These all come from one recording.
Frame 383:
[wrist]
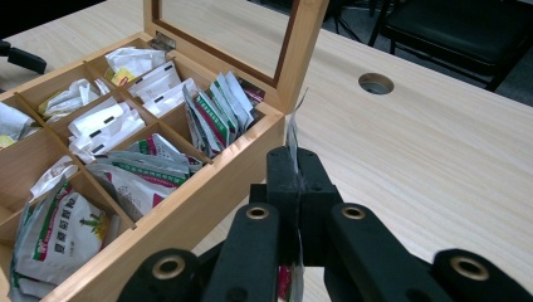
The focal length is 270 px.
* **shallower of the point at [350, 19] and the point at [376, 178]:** point at [376, 178]
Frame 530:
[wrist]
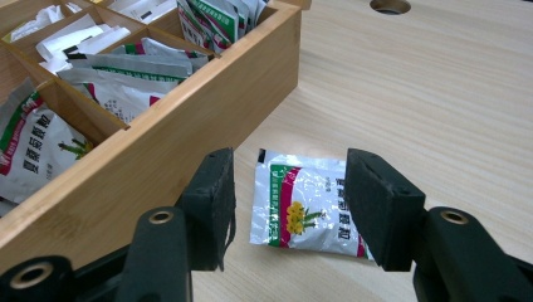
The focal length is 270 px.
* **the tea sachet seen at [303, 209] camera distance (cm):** 17.1
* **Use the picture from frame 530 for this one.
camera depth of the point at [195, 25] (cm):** 18.6
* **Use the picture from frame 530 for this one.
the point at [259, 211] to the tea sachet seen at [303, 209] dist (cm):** 2.8
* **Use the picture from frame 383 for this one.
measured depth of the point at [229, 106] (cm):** 23.2
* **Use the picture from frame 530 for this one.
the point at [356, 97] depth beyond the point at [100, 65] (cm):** 8.3
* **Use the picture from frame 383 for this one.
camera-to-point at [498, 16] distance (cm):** 92.7
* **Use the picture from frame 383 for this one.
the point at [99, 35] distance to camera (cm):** 47.4
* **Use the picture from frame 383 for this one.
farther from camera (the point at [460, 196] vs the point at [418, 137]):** point at [418, 137]
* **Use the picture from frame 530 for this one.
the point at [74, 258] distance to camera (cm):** 13.3
